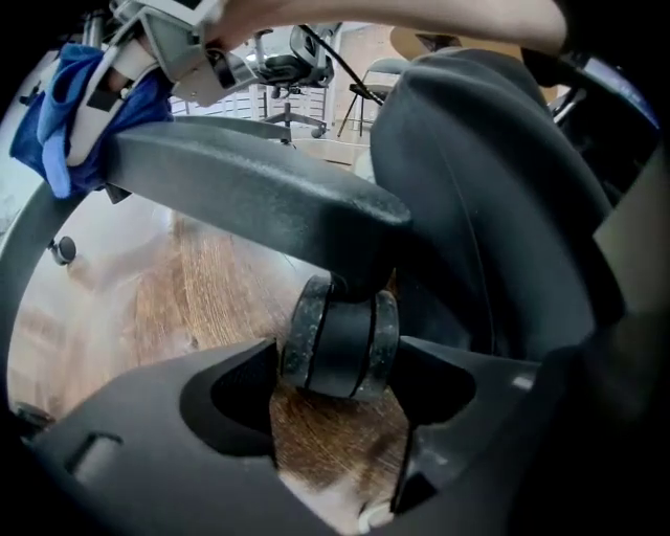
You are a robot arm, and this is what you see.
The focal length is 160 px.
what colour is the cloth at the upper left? The cloth is blue.
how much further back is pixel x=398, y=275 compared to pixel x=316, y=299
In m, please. 0.055 metres.
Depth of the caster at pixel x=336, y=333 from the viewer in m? 0.081 metres.
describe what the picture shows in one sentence A wrist-camera view of an office with a dark armrest-like part across the middle, a blue cloth and a person's arm at the top, chairs in the background and wood-look flooring below.
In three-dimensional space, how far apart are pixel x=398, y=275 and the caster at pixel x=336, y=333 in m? 0.092 metres.
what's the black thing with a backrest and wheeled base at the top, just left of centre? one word Chair
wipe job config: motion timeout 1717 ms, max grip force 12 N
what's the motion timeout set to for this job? 1717 ms
